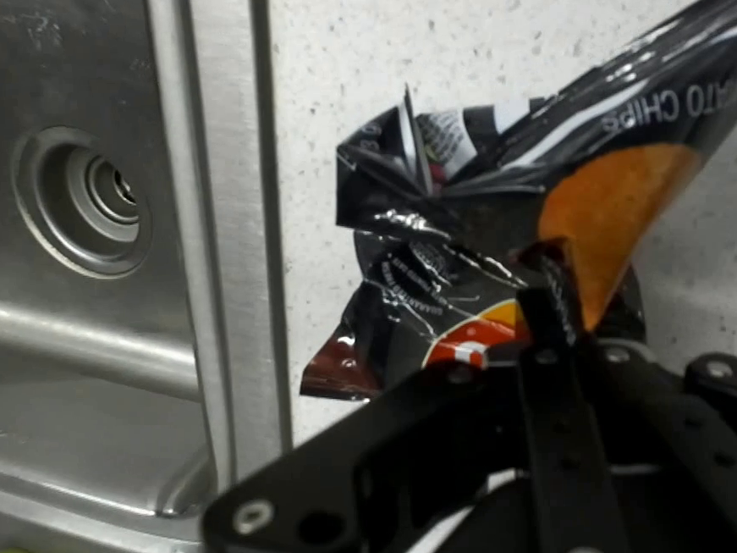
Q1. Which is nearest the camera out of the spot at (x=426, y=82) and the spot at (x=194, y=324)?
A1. The spot at (x=426, y=82), by the look of it.

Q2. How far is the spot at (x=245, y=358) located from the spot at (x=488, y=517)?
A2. The distance is about 219 millimeters.

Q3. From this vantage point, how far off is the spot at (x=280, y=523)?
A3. The camera is 86 millimeters from the spot at (x=280, y=523).

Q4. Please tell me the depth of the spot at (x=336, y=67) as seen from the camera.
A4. Its depth is about 218 millimeters.

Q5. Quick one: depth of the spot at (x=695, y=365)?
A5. The camera is 112 millimeters from the spot at (x=695, y=365).

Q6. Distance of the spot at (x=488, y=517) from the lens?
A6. Around 87 millimeters.

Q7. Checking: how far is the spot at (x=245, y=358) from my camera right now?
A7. I'd say 293 millimeters.

